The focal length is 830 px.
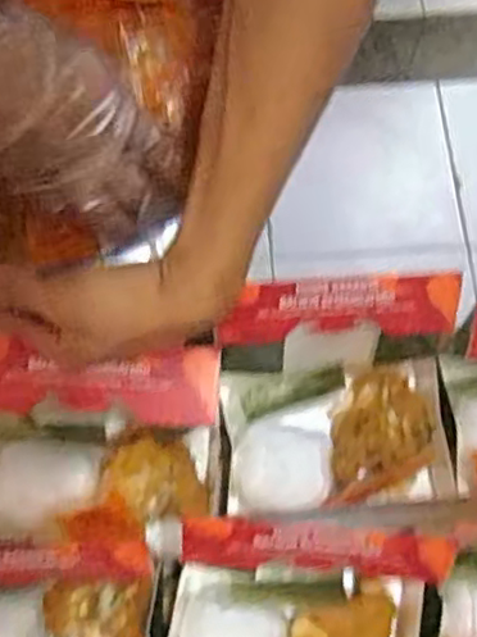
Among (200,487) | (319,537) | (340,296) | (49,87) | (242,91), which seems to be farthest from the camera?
(200,487)

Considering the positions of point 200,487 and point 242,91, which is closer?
point 242,91

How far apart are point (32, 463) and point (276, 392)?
203 mm

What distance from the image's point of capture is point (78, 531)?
619 mm

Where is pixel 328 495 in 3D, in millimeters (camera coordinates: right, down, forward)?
(70, 137, 643)

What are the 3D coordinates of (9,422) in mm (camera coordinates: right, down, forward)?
(-180, 82, 645)

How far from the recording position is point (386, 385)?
2.288ft

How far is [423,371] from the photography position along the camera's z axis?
2.330 ft

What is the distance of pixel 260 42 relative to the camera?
36.6 cm

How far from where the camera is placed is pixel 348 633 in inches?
24.29

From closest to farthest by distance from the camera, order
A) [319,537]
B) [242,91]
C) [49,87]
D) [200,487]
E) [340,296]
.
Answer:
[242,91] → [49,87] → [319,537] → [340,296] → [200,487]

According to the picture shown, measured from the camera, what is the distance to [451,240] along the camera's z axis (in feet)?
4.131

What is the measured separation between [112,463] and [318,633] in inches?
7.92

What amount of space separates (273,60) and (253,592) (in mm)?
409

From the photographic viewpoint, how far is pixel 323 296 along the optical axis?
1.928 ft

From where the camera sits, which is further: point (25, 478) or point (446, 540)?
point (25, 478)

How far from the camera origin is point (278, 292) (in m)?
0.585

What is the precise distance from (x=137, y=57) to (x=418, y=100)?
34.62 inches

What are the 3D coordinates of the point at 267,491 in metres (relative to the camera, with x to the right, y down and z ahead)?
(0.022, 0.133, 0.635)

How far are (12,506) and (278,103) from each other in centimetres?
39.8

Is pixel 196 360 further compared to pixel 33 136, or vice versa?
pixel 196 360

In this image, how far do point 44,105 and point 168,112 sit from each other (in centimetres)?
10.9

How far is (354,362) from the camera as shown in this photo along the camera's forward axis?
2.188 feet
